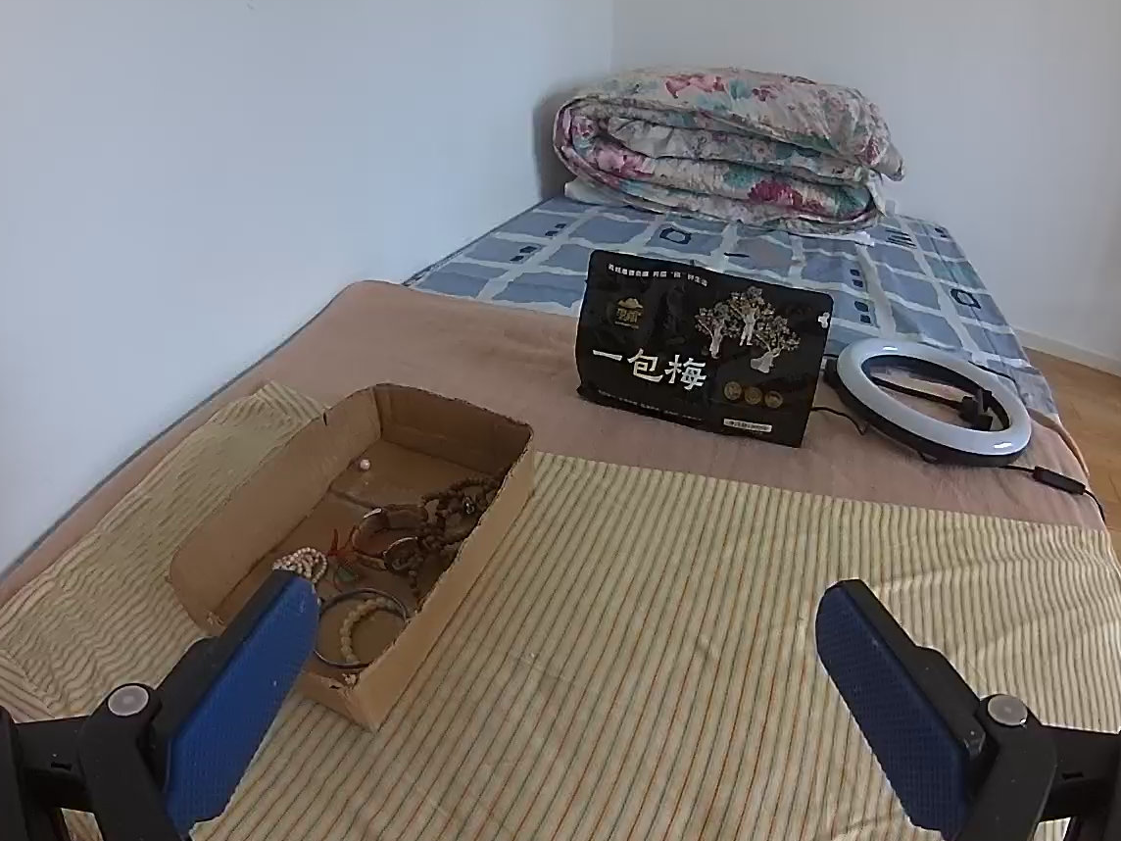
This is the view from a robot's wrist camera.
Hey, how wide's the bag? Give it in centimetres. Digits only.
14.8

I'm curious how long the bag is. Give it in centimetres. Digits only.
23.7

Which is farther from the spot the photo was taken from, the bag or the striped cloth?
bag

